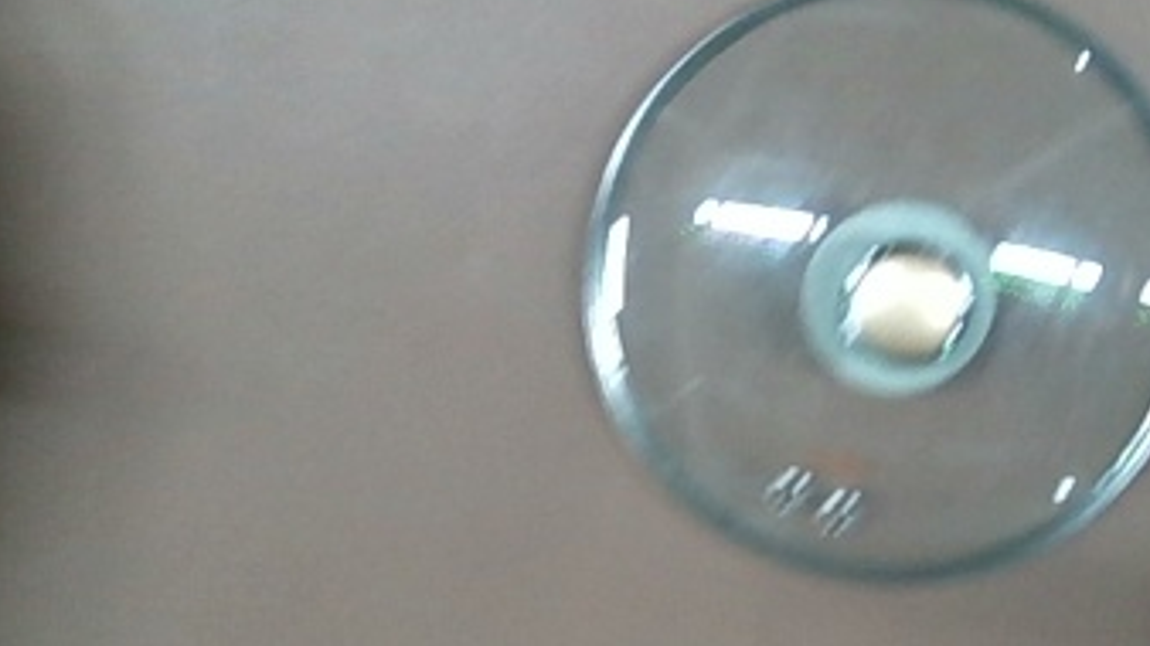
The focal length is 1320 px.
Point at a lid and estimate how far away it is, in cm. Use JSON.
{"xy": [899, 260], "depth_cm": 47.3}
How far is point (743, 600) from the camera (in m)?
0.544
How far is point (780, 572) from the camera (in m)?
0.542
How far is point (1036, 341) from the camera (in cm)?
52.1
